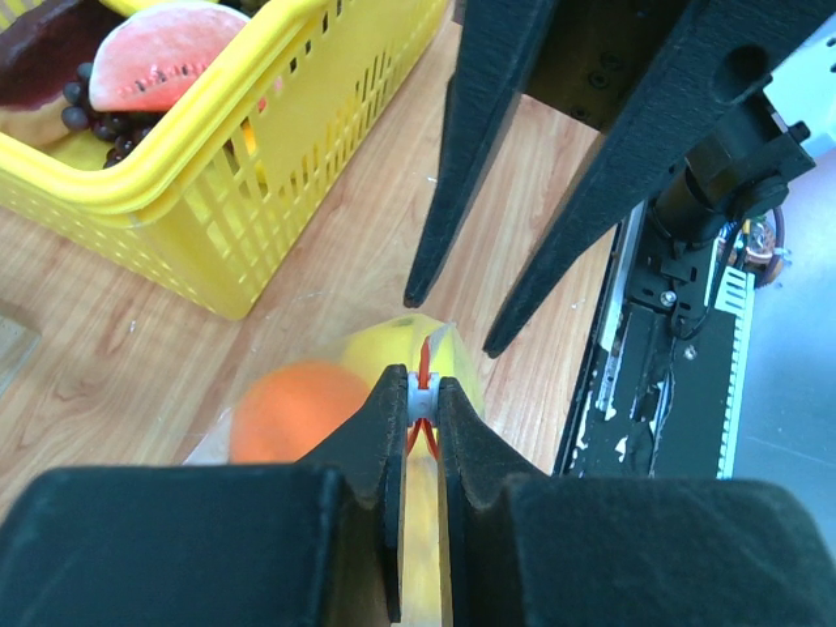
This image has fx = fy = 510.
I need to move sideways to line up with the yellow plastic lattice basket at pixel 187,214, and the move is 11.3 cm to the left.
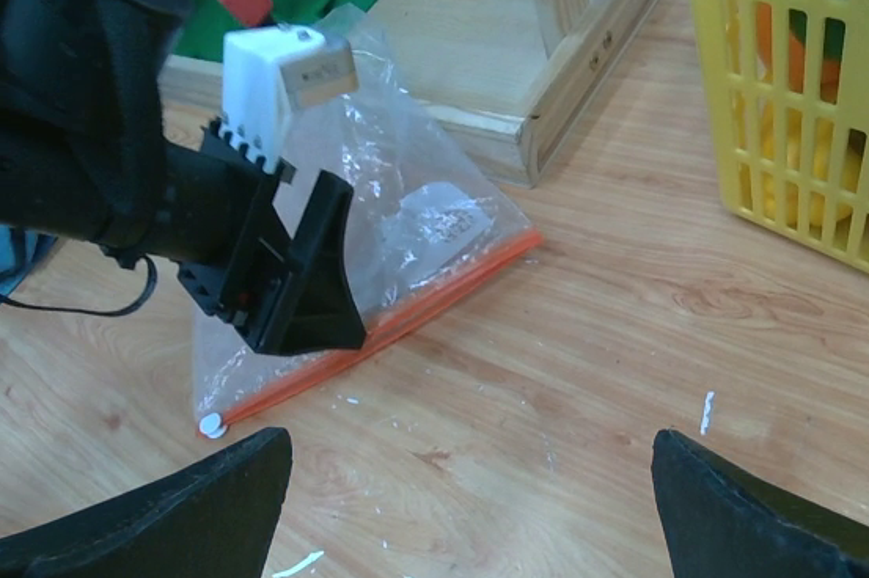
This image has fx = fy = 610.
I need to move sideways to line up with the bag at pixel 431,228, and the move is 3.7 cm to the left.
